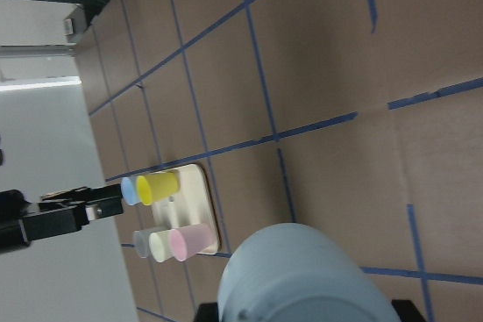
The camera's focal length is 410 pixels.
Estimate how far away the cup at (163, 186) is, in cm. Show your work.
True size ~ 10.8 cm
Endpoints: (136, 191), (179, 184)
Size in the image = sqrt((179 - 136)**2 + (191 - 184)**2) = 44 px
Distance = focal length * true size / size in the image = 410 * 10.8 / 44 = 100.6 cm
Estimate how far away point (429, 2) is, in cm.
48.1
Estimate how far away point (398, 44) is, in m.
0.521
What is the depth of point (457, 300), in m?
0.540
